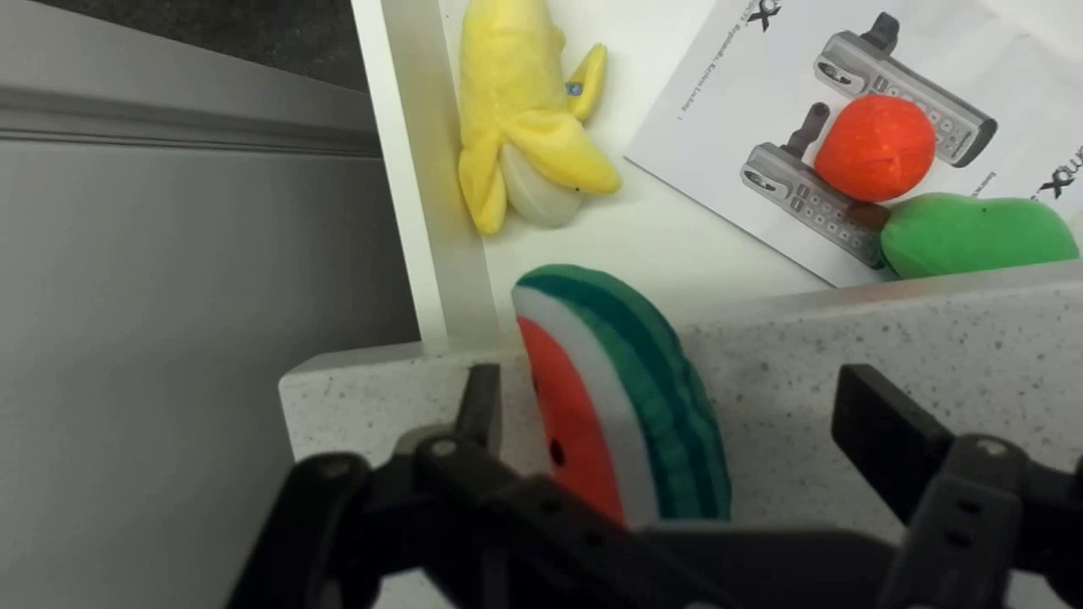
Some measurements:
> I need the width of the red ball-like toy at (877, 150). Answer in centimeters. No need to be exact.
5 centimeters wide.
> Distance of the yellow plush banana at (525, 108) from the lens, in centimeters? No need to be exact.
Its depth is about 30 centimeters.
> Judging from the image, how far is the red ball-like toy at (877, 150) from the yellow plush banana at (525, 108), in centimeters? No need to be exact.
They're about 16 centimeters apart.
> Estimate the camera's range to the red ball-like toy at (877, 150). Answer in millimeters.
About 280 millimeters from the camera.
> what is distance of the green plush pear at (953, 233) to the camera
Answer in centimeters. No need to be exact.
28 centimeters or so.
